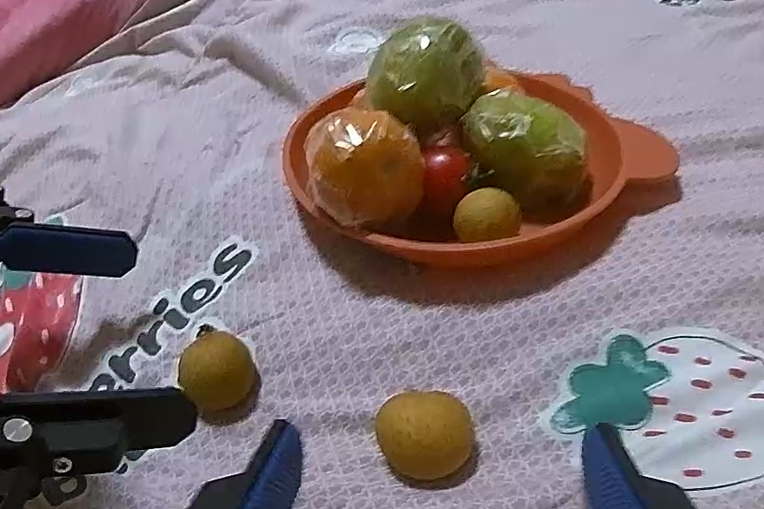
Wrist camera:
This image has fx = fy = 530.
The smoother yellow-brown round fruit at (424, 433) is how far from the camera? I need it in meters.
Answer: approximately 0.137 m
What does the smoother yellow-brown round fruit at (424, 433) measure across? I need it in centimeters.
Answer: approximately 2.7 cm
